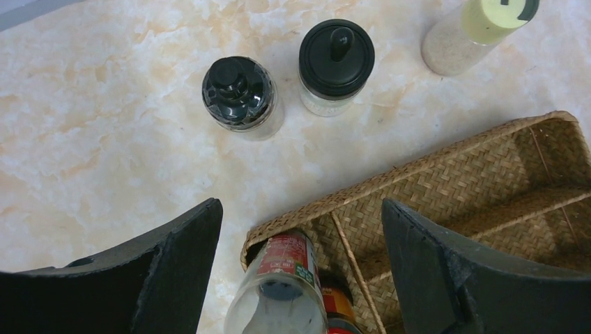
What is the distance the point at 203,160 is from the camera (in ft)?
1.16

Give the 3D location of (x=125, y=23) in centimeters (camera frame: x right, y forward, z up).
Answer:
(-20.8, 35.5, 17.2)

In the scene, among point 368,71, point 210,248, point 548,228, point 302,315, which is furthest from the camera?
point 548,228

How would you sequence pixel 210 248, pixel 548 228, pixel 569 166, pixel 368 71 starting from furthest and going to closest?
pixel 548 228, pixel 569 166, pixel 368 71, pixel 210 248

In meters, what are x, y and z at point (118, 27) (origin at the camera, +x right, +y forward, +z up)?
(-0.217, 0.355, 0.167)

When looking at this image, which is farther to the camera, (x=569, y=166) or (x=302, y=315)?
(x=569, y=166)

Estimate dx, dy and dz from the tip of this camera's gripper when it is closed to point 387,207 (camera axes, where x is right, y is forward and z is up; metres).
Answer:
(0.040, -0.010, 0.001)

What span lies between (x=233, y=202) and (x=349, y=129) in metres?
0.16

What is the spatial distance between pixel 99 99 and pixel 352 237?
0.34m

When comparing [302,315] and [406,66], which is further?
[406,66]

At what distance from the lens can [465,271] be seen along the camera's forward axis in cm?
7.4

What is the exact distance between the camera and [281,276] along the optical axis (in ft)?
0.64

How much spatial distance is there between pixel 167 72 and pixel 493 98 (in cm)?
38.5

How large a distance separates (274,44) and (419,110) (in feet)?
0.61

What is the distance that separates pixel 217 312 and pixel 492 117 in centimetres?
39.8

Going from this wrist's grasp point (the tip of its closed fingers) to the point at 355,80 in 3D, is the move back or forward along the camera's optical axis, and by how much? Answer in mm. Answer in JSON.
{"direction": "forward", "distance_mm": 94}

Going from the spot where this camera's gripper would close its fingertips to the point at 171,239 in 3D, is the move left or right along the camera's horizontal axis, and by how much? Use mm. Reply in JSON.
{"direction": "left", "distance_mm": 40}

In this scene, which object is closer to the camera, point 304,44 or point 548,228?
point 304,44

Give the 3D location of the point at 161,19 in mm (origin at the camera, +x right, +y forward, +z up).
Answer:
(-165, 354, 175)

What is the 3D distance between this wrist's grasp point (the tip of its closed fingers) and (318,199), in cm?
20.6

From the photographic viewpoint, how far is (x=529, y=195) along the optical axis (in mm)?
339

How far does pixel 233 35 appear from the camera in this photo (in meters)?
0.35

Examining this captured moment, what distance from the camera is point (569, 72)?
348mm

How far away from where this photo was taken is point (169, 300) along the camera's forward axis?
0.09 meters

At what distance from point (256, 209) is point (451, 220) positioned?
0.23m

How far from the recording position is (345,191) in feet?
1.05

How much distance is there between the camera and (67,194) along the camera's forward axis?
14.05 inches
